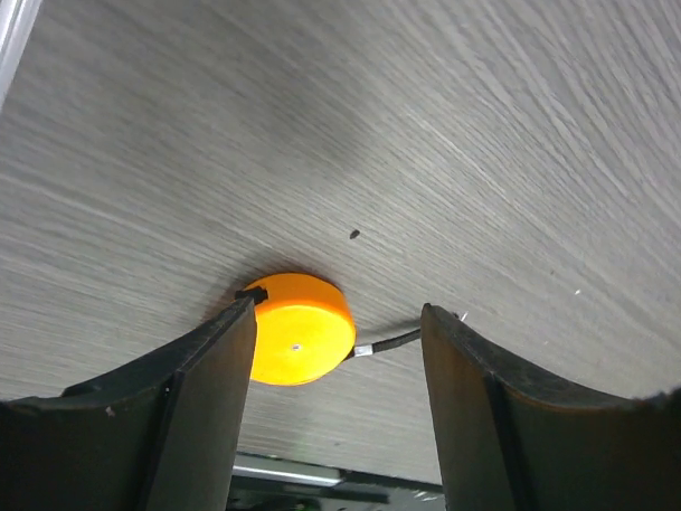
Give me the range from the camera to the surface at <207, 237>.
That's 175mm.
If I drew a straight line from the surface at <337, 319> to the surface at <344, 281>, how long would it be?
I get 22mm.
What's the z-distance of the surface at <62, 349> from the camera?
Somewhere near 198mm.
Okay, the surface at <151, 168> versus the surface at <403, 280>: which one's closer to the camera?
The closer one is the surface at <151, 168>.
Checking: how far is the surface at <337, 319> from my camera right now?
Approximately 191mm.
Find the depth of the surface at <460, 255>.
The camera is 211mm from the surface at <460, 255>.
